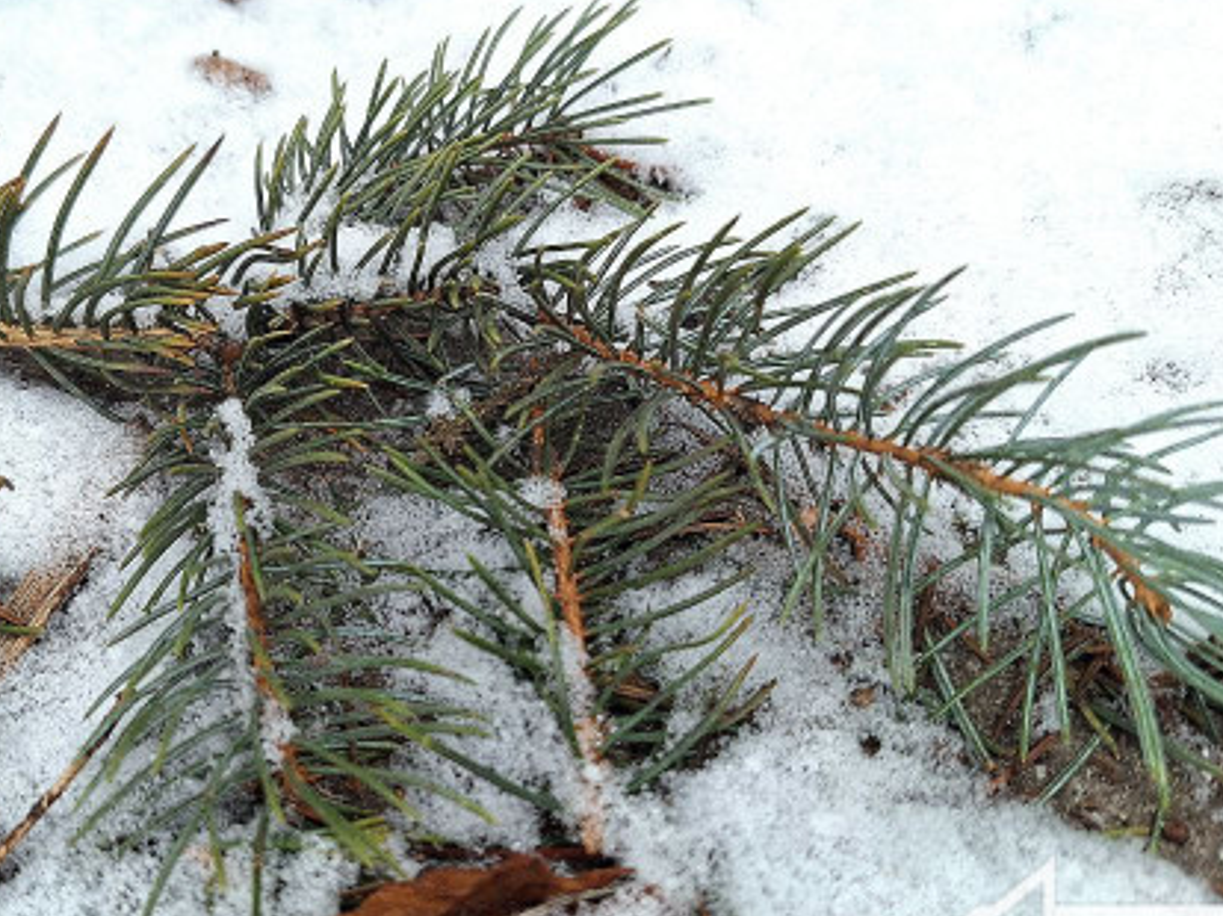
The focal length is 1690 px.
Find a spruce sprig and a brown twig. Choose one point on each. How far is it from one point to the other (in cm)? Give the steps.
Spruce sprig: pixel (559, 465), depth ≈ 23.4 cm
Brown twig: pixel (875, 450), depth ≈ 21.8 cm
Difference in the image plane ≈ 4.0 cm
Depth difference = 23.4 - 21.8 = 1.6 cm
Total distance = sqrt(difference in the image plane^2 + depth difference^2) = sqrt(4.0^2 + 1.6^2) = 4.3 cm
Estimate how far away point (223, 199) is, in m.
0.293
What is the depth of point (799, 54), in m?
0.323
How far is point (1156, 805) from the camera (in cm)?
21.6
